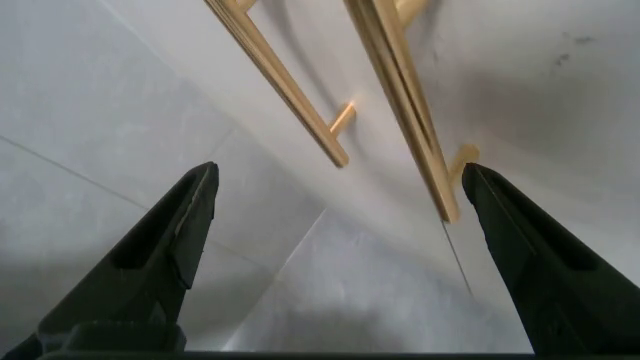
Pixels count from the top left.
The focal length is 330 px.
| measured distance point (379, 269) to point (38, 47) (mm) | 681 |
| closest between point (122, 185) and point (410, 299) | point (122, 185) |
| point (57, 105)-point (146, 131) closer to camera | point (57, 105) |
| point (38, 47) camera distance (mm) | 366 |
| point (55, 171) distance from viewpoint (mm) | 423 |
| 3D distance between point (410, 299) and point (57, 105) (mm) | 671 |
